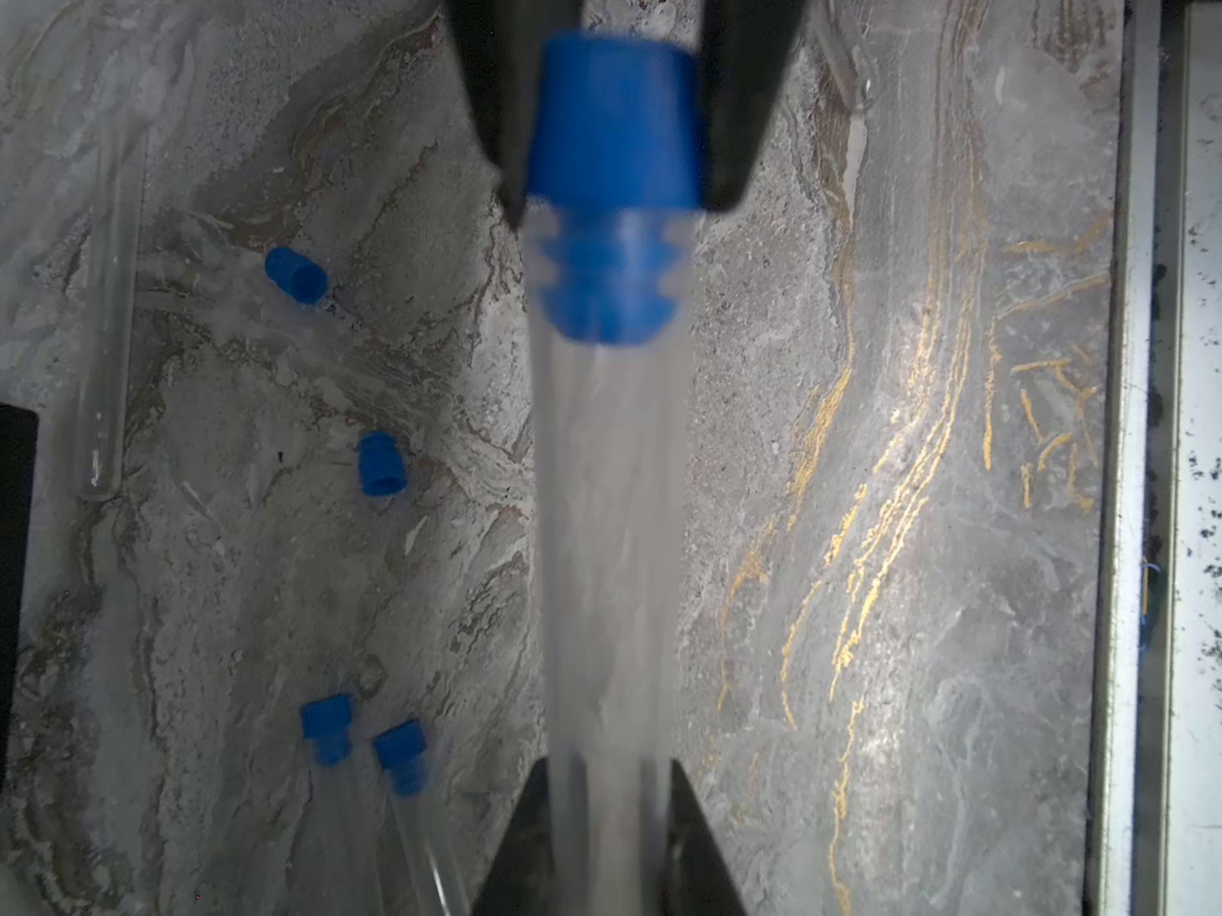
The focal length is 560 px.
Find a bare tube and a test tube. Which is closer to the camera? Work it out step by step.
Bare tube: pixel (118, 186), depth ~ 24.1 cm
Test tube: pixel (403, 744), depth ~ 19.7 cm
Compare the depths: 19.7 < 24.1
Answer: test tube
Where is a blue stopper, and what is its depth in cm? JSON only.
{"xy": [296, 274], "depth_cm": 21.7}
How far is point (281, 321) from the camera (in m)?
0.227
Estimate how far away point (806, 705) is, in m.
0.194
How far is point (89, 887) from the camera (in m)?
0.206
